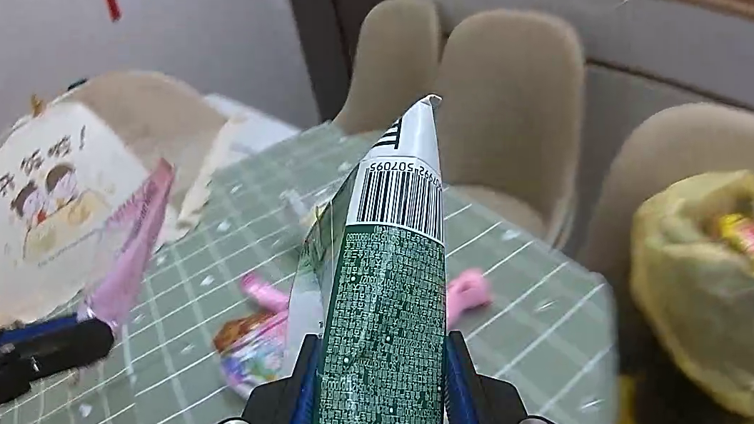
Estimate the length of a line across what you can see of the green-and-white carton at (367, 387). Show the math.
Actual size ≈ 3.1 cm
Opposite edges: (313, 384), (443, 393)
Size in the image = √((443 − 313)² + (393 − 384)²) = 130 px
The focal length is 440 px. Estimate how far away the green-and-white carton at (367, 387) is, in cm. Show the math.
Distance = focal length × actual size / size in the image = 440 × 3.1 / 130 = 10.5 cm
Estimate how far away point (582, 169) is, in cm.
110.2
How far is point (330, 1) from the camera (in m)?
1.676
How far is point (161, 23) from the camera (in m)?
1.674
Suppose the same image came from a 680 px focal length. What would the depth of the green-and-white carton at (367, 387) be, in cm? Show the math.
Distance = focal length × actual size / size in the image = 680 × 3.1 / 130 = 16.2 cm
